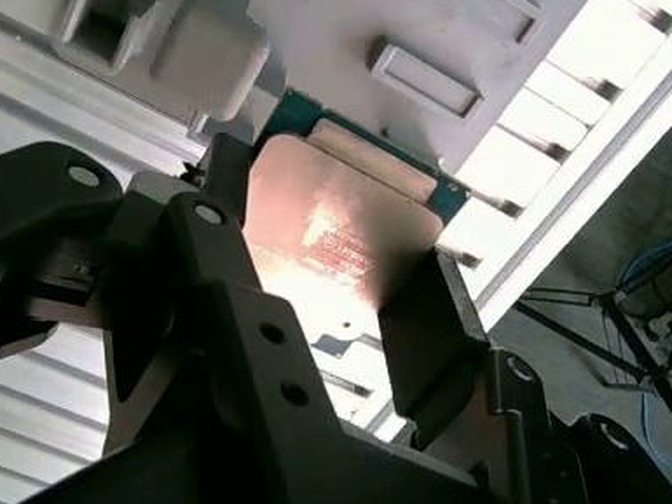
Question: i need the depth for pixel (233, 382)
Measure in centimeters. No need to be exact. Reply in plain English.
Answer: The camera is 8 cm from pixel (233, 382).

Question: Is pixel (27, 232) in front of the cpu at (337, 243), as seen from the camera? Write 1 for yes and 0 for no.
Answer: 1

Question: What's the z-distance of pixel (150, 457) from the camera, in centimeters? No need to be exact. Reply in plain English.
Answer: I'd say 7 cm.

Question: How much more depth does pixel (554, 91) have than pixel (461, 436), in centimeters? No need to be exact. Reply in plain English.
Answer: Approximately 26 cm.

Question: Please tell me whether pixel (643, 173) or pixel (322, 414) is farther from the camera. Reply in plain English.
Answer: Pixel (643, 173).

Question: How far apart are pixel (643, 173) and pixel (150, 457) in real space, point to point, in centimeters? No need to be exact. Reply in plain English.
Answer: Looks like 141 cm.

